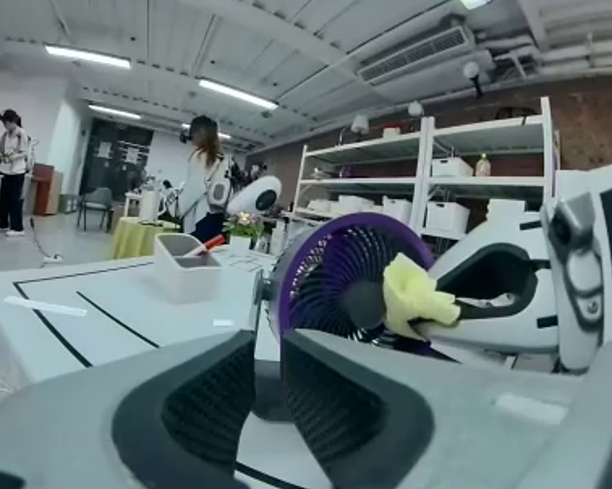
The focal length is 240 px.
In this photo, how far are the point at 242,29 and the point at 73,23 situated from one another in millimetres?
2254

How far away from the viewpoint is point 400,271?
0.169 m

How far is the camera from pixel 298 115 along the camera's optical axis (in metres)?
4.152

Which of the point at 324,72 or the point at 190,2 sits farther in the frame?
the point at 324,72

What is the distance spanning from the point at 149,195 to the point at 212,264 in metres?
1.594

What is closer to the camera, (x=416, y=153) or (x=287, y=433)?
(x=287, y=433)

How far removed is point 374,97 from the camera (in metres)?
3.195

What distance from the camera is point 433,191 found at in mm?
1974

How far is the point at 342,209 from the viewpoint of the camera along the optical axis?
269.3cm

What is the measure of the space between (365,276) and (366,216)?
0.050 metres

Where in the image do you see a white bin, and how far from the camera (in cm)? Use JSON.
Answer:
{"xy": [185, 271], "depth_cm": 34.9}

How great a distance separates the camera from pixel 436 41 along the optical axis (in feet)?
5.340

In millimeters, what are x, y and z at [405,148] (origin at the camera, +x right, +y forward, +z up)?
(1061, 2378, 973)

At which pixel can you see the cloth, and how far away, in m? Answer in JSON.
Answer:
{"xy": [415, 293], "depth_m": 0.162}

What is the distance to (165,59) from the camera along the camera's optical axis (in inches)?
99.48

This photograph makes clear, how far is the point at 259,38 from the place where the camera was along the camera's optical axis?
2153 mm

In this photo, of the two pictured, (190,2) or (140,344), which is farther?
(190,2)

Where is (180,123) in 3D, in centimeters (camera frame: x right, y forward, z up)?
(-257.1, 423.9, 248.2)

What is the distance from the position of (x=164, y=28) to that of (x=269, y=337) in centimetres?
342.7

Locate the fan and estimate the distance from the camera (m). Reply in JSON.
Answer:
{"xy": [334, 280], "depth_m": 0.200}
